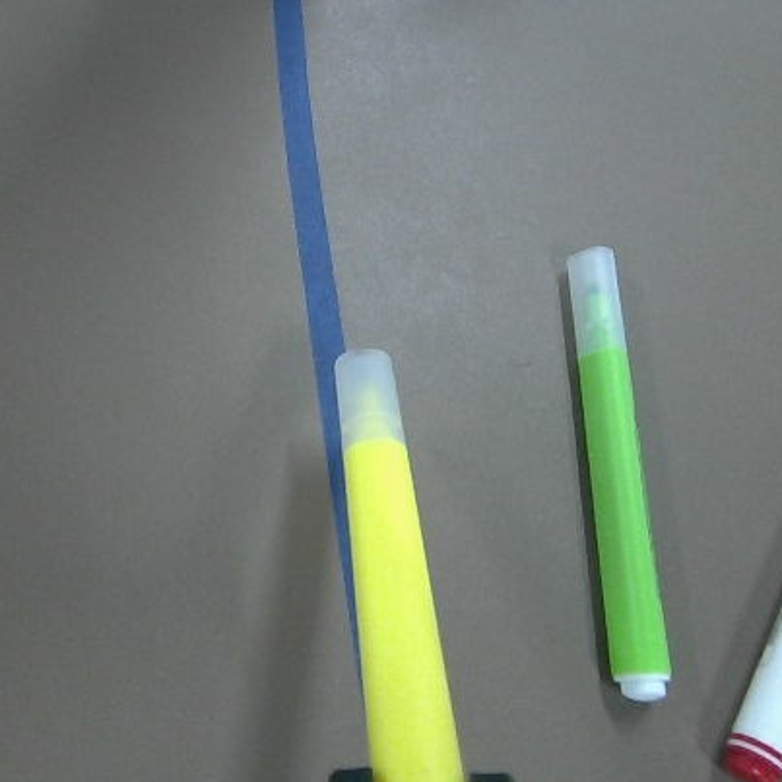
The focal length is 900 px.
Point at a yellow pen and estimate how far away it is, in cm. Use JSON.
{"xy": [416, 749], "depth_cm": 14.7}
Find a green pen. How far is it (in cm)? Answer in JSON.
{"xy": [618, 482], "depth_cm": 26.0}
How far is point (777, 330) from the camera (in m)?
0.303
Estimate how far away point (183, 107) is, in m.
0.301
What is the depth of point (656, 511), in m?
0.271
